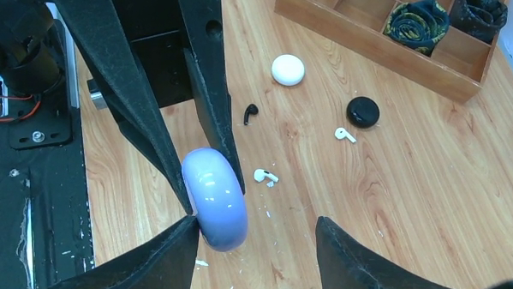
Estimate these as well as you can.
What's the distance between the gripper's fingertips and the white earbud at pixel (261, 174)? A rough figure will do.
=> 11 inches
